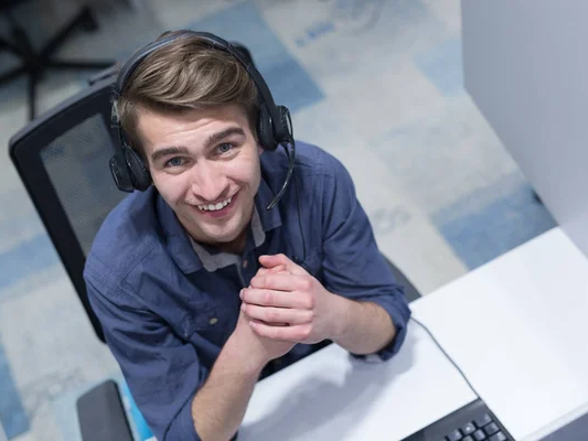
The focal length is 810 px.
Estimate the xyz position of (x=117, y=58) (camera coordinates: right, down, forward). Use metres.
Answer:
(-0.65, -0.59, 2.98)

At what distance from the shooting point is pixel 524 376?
1.21 m

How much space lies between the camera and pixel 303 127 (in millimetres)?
2609

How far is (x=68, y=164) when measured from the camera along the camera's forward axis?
54.0 inches

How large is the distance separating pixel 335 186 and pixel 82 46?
2.09 m

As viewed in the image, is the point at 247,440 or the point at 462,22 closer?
the point at 247,440

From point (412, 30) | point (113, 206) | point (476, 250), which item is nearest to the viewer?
point (113, 206)

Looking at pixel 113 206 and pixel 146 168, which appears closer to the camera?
pixel 146 168

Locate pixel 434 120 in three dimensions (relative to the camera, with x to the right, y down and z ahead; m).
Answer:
(0.44, -0.31, 2.52)

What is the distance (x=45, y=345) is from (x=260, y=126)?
4.59 feet

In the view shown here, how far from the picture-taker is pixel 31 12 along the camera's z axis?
325 cm

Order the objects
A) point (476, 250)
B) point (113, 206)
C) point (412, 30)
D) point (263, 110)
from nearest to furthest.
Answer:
point (263, 110) < point (113, 206) < point (476, 250) < point (412, 30)

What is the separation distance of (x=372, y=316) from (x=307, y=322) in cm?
15

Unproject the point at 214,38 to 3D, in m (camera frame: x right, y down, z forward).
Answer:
(-0.10, -0.24, 1.06)

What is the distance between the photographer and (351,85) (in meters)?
2.70

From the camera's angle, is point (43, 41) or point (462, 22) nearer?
point (462, 22)

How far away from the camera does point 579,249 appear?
1.33 m

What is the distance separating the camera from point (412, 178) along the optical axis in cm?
241

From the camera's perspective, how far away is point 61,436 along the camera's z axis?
2.08m

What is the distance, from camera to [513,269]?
1329 millimetres

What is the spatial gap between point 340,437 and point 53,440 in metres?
1.14

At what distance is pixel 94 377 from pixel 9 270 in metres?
0.51

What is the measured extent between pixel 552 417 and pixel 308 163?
0.52 meters
